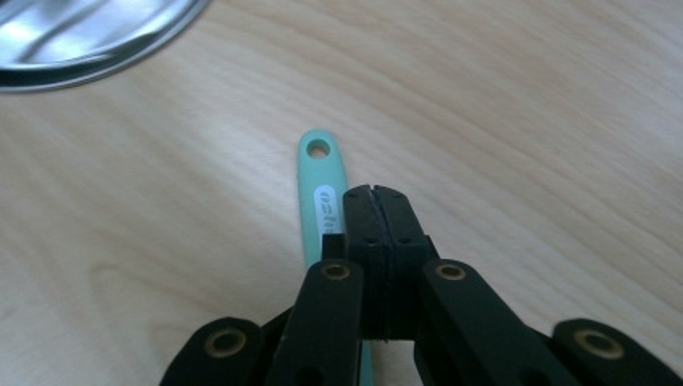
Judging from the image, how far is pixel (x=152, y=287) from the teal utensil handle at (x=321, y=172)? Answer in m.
0.066 m.
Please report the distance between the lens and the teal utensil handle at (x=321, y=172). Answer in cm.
11.5 cm.
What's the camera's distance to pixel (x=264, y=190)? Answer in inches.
4.9 in.
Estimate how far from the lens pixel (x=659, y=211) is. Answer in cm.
12.7 cm.
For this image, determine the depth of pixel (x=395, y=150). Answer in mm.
131 mm.
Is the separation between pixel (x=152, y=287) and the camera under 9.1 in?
Yes.
